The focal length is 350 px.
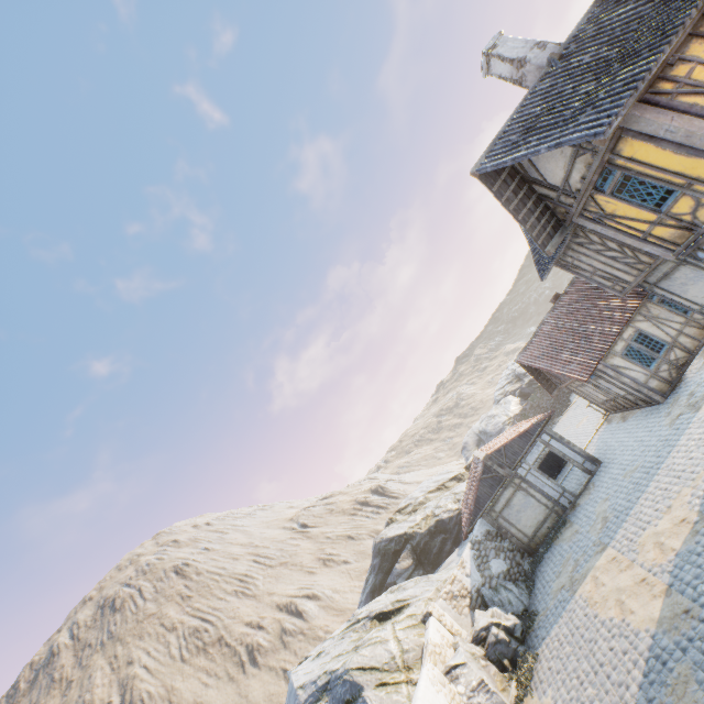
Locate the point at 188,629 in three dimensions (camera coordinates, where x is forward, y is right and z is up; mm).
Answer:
(46781, -21709, -36913)

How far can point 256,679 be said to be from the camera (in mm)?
36562

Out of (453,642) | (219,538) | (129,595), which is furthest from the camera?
(219,538)

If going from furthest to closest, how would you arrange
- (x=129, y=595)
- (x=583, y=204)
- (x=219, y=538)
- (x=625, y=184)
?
(x=219, y=538)
(x=129, y=595)
(x=583, y=204)
(x=625, y=184)

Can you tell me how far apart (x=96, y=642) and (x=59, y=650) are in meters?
9.36

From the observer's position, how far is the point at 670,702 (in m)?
6.93

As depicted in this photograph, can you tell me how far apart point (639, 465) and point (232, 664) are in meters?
47.0

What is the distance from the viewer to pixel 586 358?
1706cm

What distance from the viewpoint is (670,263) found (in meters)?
12.4

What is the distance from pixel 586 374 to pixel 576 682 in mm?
11736

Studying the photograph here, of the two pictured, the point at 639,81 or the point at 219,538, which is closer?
the point at 639,81

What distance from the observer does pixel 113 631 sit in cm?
5475

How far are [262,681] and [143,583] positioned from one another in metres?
38.2

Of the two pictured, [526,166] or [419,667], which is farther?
[419,667]

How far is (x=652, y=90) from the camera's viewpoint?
7.66 metres

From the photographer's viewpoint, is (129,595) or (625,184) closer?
(625,184)

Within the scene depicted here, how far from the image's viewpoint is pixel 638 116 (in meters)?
7.69

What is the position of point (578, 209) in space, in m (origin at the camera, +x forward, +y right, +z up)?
(10.87, 6.98, 4.40)

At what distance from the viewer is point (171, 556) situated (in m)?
67.4

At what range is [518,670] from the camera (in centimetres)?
1202

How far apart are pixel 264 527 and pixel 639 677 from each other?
73.6 m

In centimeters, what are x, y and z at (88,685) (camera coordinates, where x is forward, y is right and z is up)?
(4706, -3522, -4464)

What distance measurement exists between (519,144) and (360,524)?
2276 inches
